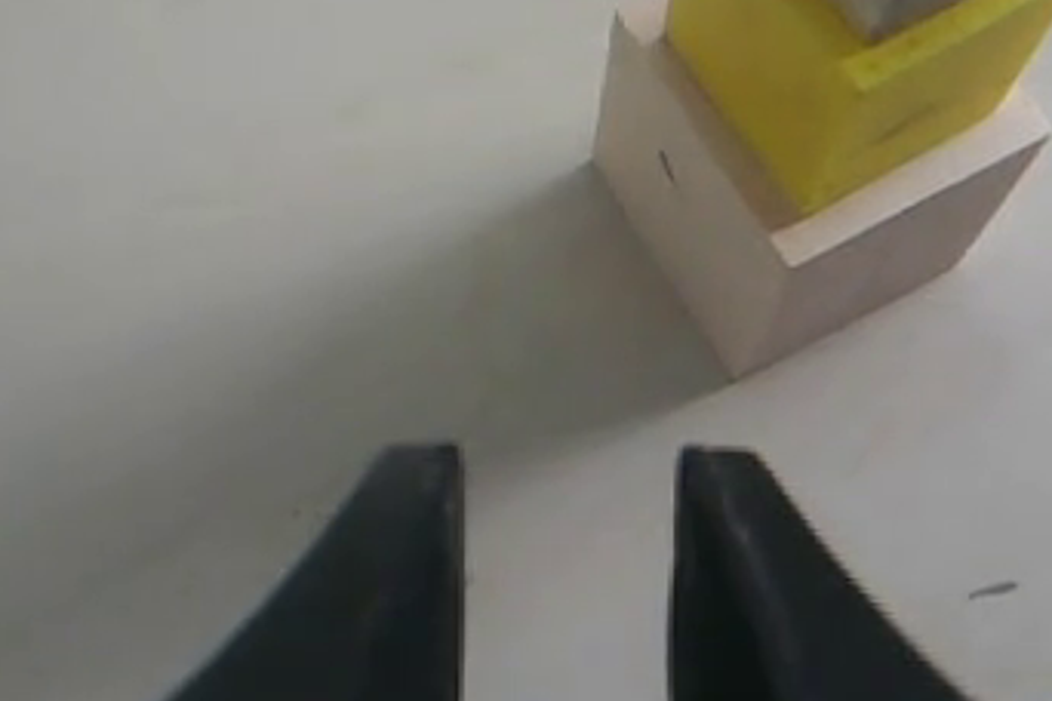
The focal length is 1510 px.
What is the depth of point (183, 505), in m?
0.39
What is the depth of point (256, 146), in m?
0.45
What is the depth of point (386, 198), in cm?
44.1
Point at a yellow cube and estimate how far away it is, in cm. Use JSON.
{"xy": [832, 109], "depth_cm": 31.5}
